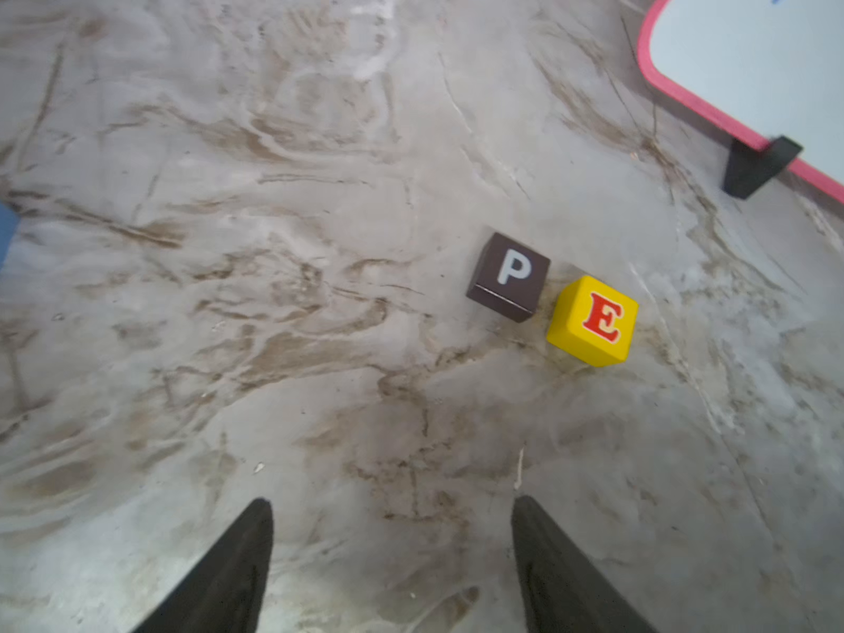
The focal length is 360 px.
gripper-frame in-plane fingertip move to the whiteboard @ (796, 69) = 20.0 cm right and 11.1 cm up
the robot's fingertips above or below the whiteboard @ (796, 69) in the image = below
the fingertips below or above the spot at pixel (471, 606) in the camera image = above
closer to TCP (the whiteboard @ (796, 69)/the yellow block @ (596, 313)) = yellow block
